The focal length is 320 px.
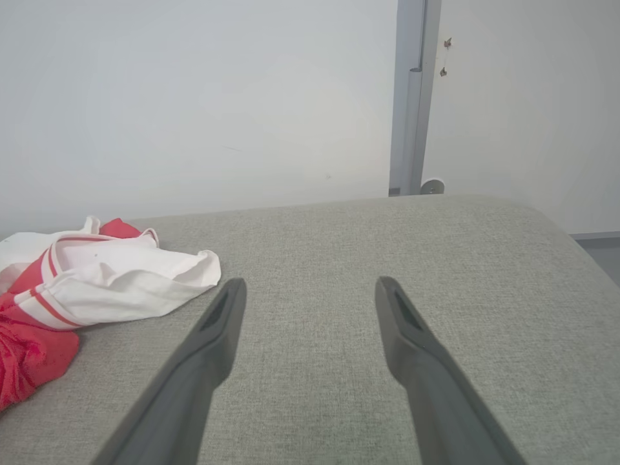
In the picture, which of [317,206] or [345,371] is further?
[317,206]

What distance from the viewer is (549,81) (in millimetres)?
467

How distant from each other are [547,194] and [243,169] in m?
0.561

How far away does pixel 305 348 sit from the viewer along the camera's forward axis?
0.719ft

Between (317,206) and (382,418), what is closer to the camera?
(382,418)

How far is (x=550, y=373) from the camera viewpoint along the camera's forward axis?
196 millimetres

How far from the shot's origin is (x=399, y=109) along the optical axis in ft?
1.580

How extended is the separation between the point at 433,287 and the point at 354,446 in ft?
0.423

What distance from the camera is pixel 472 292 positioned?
0.246m

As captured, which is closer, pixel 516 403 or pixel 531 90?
pixel 516 403

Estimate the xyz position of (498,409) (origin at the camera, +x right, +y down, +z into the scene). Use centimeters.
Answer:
(10.8, 10.1, 18.0)

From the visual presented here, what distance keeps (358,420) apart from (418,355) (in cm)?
13.0

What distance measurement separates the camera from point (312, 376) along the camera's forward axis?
0.205 m

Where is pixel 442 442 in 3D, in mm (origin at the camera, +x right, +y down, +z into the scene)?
(26, 41, 62)

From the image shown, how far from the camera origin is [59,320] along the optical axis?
0.224 meters

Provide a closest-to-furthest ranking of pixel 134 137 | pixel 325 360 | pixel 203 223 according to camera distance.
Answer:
pixel 325 360 < pixel 203 223 < pixel 134 137

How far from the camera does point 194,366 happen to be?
7.3 cm

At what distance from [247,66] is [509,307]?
37.8 centimetres

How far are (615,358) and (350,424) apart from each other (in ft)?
0.595

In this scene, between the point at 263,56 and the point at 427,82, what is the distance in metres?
0.243

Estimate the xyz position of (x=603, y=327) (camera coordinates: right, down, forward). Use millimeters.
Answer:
(208, 67, 222)

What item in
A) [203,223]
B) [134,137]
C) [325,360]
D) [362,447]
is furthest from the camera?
[134,137]

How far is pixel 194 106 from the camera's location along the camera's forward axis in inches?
16.45
